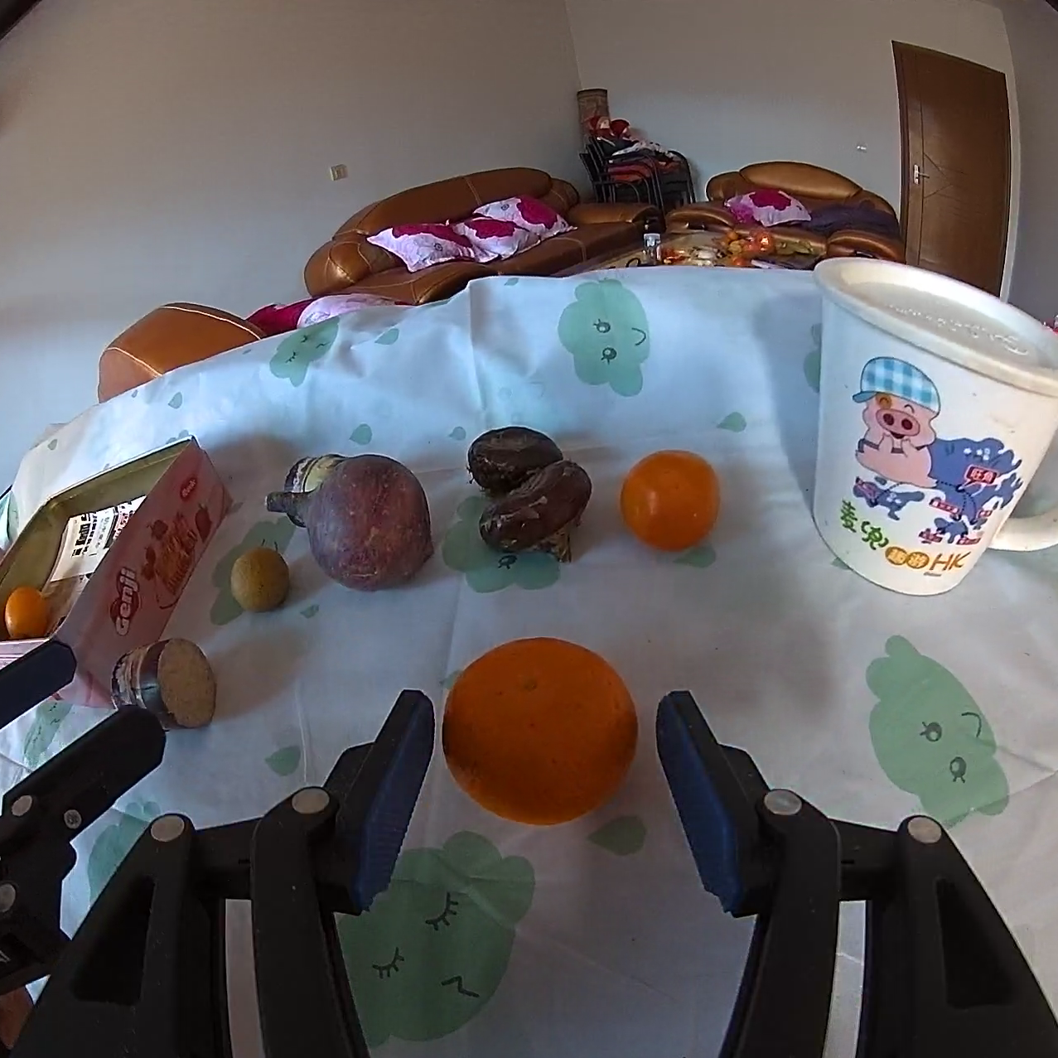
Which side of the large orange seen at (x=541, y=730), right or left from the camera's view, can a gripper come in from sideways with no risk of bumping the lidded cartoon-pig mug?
left
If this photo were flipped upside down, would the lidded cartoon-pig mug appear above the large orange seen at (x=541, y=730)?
no
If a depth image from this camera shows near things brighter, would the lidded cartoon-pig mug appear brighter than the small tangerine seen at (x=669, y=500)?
yes
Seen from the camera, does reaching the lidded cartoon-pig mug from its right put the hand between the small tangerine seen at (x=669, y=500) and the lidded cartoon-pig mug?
no
